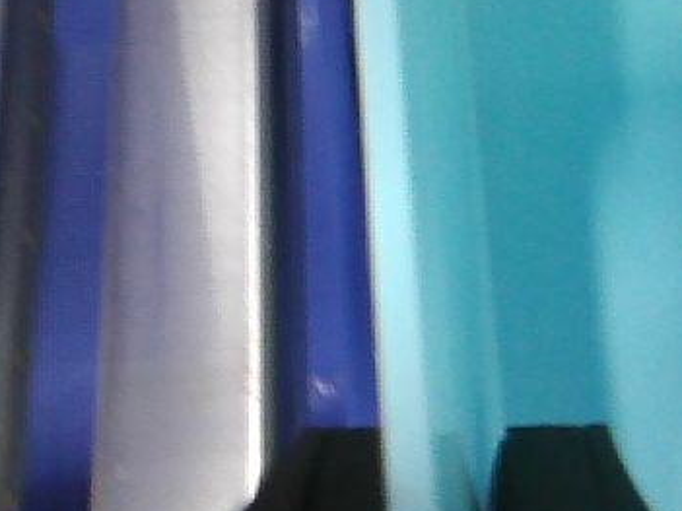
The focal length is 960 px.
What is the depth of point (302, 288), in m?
0.242
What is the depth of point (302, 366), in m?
0.233
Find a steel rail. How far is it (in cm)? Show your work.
Location: (179, 179)
Opposite edges: (113, 204), (261, 211)
Apparent size = √((261 - 113)² + (211 - 204)²) = 148 px
Physical size ≈ 3.4 cm
Distance = focal length · physical size / apparent size = 960 · 3.4 / 148 = 22.1 cm
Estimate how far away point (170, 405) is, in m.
0.211
